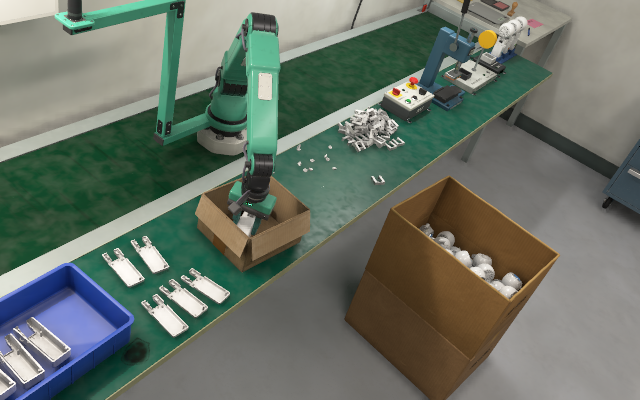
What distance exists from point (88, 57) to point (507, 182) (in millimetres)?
2578

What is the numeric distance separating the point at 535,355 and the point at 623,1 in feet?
7.199

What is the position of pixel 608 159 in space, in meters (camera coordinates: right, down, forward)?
(1.861, -0.261, 3.898)

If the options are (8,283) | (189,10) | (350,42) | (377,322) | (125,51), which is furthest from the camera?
(350,42)

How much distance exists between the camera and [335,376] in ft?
7.411

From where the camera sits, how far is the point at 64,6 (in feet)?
5.280

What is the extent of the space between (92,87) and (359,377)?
139.0 cm

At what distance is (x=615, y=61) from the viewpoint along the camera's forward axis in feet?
11.964

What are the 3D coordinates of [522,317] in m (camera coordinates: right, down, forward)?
(0.921, 0.534, 2.747)

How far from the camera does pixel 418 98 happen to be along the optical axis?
7.697 feet

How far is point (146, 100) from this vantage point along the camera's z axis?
1989 mm

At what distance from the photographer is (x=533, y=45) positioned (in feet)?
12.805

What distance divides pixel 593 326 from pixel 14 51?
260.7 centimetres

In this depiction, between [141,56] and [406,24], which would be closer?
[141,56]

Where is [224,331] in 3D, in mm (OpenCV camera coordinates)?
(-362, 498, 2290)

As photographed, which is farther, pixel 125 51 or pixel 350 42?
pixel 350 42

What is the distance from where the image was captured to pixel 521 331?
2678 mm

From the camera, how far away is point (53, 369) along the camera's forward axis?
1202 millimetres

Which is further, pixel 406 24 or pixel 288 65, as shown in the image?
pixel 406 24

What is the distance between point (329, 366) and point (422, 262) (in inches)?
22.19

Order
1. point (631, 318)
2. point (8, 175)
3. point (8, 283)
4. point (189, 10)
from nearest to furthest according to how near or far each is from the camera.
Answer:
point (8, 283) → point (8, 175) → point (189, 10) → point (631, 318)

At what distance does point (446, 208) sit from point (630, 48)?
78.90 inches

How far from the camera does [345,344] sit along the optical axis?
238.4 centimetres
